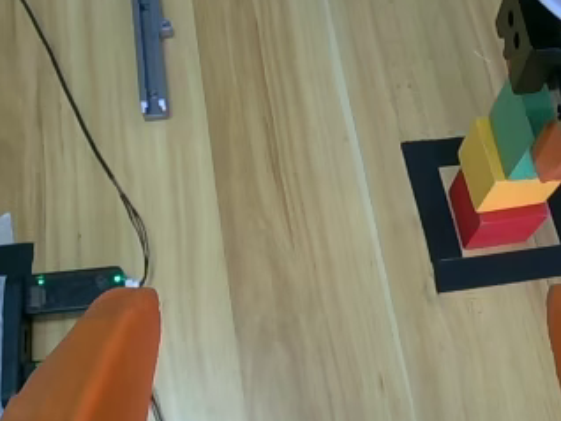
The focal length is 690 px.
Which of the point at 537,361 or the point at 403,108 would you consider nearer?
the point at 537,361

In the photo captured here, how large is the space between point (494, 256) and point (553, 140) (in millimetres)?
140

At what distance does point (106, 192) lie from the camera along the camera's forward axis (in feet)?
1.395

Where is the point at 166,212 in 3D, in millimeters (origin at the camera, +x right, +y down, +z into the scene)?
(-67, 2, 420)

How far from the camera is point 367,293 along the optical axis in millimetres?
399

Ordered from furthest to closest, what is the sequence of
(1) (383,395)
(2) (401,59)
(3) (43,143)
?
(2) (401,59) > (3) (43,143) > (1) (383,395)

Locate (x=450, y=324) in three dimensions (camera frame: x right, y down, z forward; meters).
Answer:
(0.098, 0.066, 0.390)

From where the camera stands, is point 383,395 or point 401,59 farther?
point 401,59

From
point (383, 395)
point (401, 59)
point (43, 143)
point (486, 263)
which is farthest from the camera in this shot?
point (401, 59)

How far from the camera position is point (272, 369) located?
0.380 m

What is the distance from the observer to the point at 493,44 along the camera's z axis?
473 millimetres

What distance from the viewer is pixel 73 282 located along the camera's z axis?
39.1 cm

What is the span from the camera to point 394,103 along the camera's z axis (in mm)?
453

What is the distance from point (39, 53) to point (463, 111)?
277 mm

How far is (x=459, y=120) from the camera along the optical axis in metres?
0.448

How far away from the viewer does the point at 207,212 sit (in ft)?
1.379

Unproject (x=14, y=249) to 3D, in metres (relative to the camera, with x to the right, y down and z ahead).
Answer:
(-0.152, 0.023, 0.408)

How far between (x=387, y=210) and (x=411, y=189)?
2.2 centimetres

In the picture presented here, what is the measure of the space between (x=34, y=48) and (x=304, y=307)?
0.810 feet

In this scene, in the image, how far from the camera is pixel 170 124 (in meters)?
0.446

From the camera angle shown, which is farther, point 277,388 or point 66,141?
point 66,141

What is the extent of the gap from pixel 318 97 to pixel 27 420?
375 millimetres

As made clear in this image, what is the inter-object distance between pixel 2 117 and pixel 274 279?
0.656 feet
